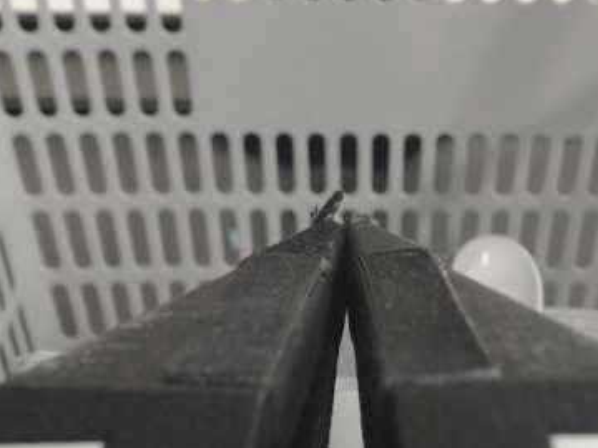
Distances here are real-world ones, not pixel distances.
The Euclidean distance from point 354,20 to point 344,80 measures 1.2 inches.
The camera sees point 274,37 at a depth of 17.7 inches.
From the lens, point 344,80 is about 18.2 inches away.
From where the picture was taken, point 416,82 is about 18.3 inches away.
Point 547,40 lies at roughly 17.7 inches from the camera.
